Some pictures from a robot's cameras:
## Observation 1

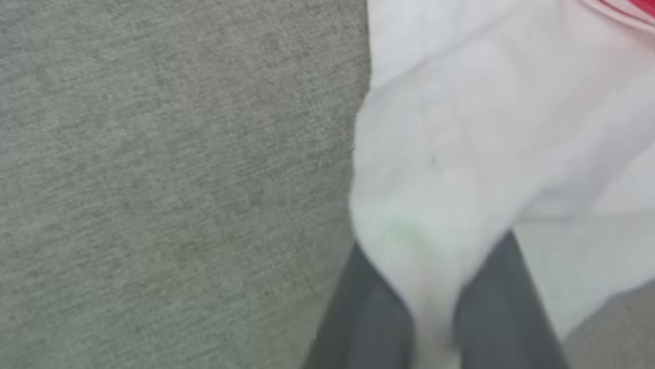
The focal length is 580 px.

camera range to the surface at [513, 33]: 13.8 cm
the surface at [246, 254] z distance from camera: 15.1 cm
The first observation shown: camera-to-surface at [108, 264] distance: 15.0 cm
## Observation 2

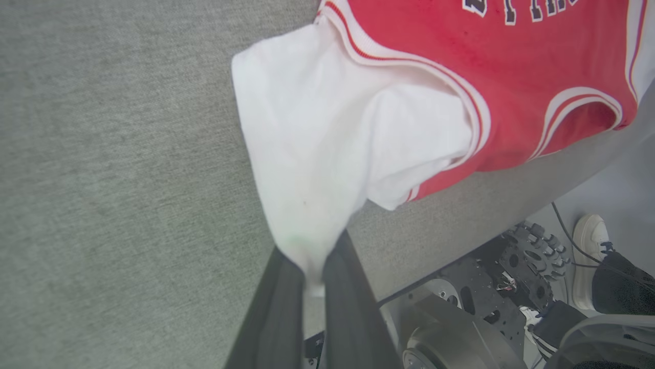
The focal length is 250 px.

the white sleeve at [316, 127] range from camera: 12.6 cm
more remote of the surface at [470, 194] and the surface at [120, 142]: the surface at [470, 194]
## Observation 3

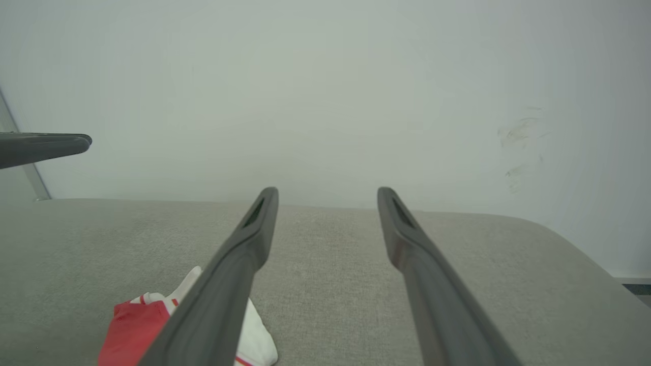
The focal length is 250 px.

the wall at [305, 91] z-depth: 56.4 cm
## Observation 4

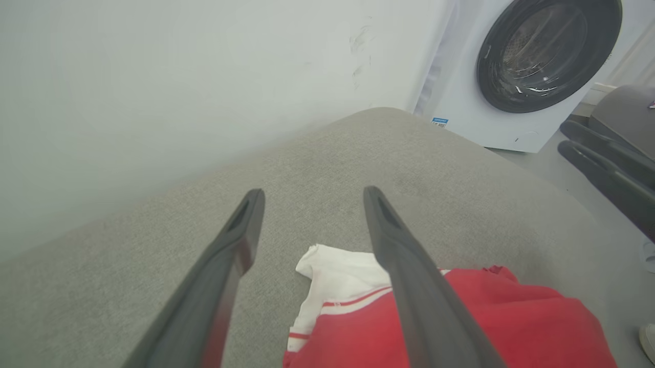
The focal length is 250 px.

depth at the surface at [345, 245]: 29.6 cm
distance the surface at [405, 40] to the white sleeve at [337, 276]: 87.5 cm
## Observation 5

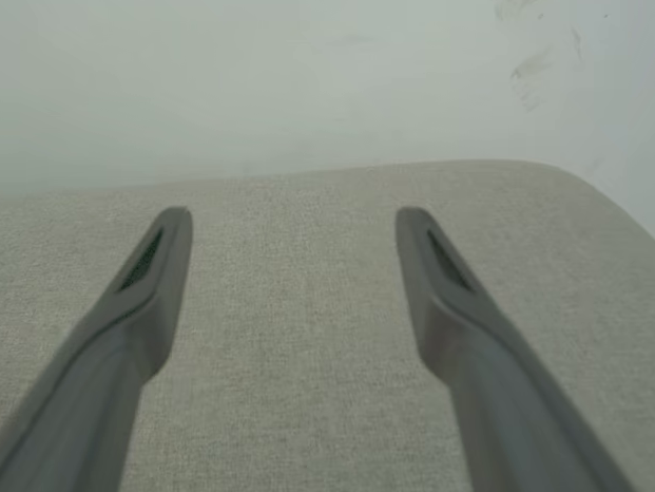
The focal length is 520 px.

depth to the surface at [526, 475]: 6.6 cm
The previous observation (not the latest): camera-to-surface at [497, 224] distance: 35.9 cm
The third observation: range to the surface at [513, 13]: 46.2 cm
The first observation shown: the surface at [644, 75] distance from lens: 13.3 cm
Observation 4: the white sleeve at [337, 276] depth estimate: 26.1 cm
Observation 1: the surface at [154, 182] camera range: 14.9 cm
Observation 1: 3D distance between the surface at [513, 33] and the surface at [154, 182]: 9.4 cm
